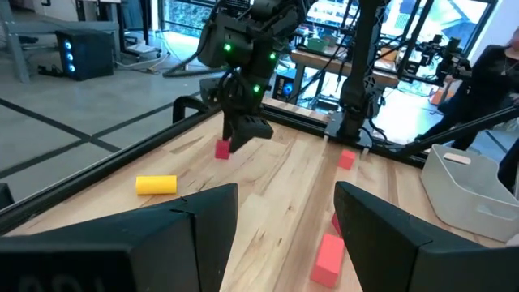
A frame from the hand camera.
Q1. how far is the hand from the yellow block at (159, 185) at the finger tips
[mm] Roughly is fine.
A1. I estimate 359mm.

Q2. how far is the hand from the orange block at (330, 254) at the finger tips
[mm] Roughly is fine.
A2. I estimate 284mm.

